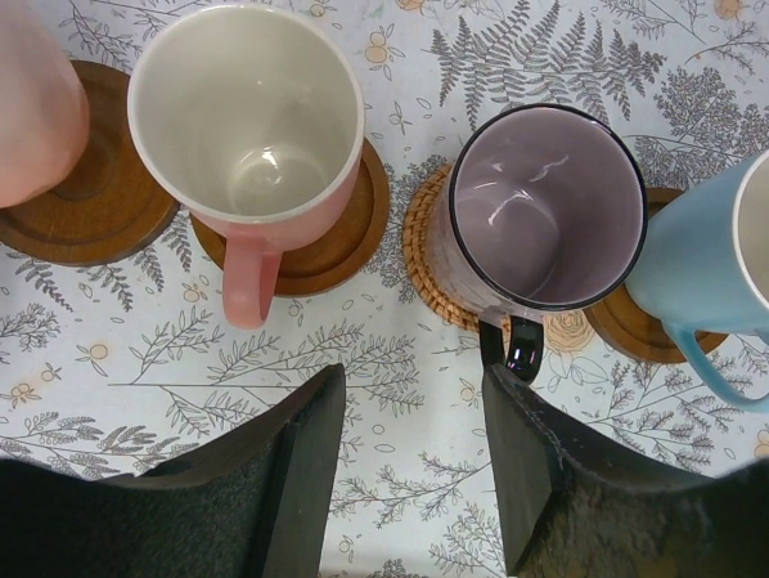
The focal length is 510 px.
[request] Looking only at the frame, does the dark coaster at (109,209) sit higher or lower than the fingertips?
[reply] In the frame, the dark coaster at (109,209) appears higher than the fingertips.
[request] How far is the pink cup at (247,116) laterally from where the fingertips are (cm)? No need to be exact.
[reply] Looks like 8 cm left.
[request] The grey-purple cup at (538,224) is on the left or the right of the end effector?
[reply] Easy: right.
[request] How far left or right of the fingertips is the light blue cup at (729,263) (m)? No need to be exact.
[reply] Just about 0.13 m right.
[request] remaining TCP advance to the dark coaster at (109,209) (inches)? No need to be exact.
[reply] That'd be 5 in.
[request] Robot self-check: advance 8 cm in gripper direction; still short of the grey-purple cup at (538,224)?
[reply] yep
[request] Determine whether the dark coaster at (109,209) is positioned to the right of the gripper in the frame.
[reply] nope
